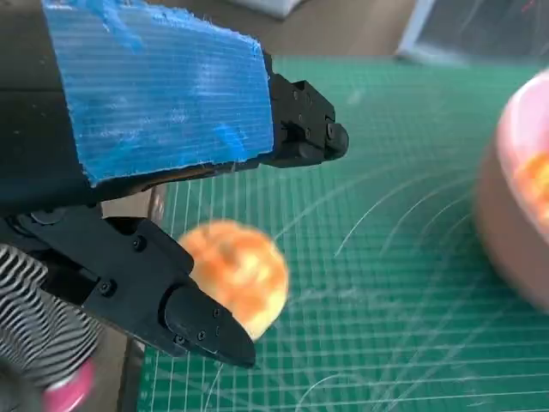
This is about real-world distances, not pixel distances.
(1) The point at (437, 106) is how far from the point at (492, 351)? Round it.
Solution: 23cm.
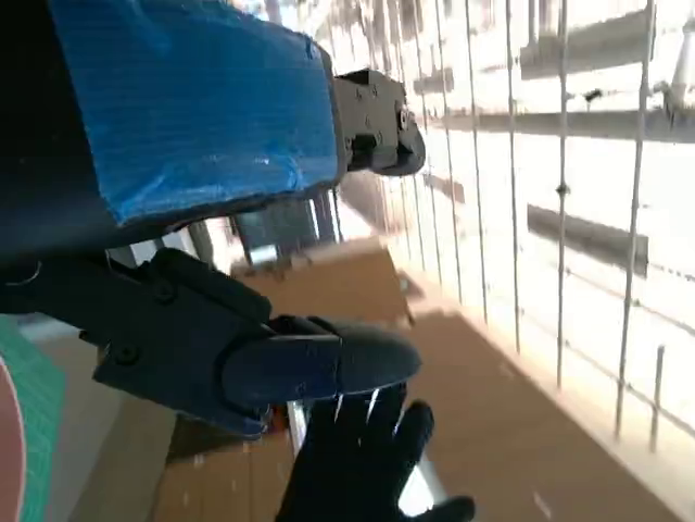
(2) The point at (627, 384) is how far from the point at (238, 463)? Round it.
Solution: 242cm.
